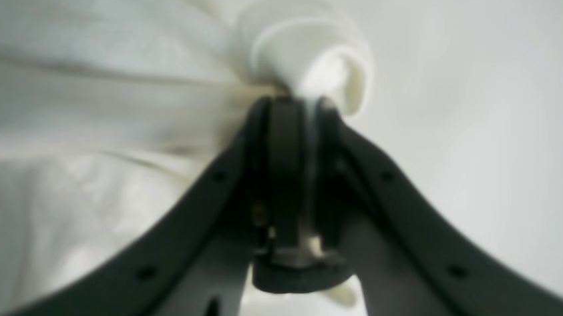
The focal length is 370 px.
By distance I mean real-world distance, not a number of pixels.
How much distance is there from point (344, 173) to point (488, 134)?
23.6 centimetres

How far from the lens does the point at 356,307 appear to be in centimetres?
25.4

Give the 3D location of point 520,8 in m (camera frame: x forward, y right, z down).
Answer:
(0.288, 0.201, -0.126)

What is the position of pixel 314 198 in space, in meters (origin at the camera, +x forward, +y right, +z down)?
(0.097, 0.009, 0.011)

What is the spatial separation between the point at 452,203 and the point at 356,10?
0.535 ft

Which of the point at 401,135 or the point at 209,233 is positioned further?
the point at 401,135

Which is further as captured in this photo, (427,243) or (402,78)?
(402,78)

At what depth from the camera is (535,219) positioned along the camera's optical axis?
0.272m

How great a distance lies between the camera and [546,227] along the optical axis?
272 millimetres

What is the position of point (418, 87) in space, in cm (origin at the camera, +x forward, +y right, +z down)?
(27.2, 10.5, -5.4)

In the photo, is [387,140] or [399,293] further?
[387,140]

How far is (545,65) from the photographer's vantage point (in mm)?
284

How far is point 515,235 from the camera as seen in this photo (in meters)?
0.270

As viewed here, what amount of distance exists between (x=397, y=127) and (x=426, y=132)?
2.4cm

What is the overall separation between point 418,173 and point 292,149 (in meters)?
0.200

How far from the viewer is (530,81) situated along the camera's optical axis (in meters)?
0.281

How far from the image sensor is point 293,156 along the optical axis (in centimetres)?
9.3

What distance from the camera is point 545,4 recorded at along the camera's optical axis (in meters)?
0.290

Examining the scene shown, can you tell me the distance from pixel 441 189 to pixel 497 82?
10.0 centimetres

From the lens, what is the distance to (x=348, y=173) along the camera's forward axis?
88mm
